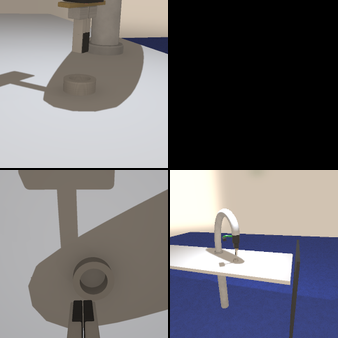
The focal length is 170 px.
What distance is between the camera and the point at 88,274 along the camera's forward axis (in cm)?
21.6

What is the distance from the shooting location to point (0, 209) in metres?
0.19

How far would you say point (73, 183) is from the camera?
0.19 meters

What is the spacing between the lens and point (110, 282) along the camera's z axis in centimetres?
19.9

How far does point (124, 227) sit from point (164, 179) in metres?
0.07

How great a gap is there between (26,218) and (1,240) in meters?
0.04

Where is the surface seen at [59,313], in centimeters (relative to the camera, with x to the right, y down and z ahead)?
(-3.2, 7.8, 22.8)

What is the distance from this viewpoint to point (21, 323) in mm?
230

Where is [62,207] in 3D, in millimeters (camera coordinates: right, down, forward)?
(-24, -52, 195)

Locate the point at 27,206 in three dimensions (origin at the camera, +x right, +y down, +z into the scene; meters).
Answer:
(-0.063, -0.053, 0.193)

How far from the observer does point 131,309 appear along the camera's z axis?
0.754 feet

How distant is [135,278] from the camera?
0.718 feet

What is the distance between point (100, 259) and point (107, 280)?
0.083 ft

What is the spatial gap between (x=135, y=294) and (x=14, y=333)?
169mm

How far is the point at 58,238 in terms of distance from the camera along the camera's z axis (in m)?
0.20

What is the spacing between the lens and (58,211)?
0.20 m
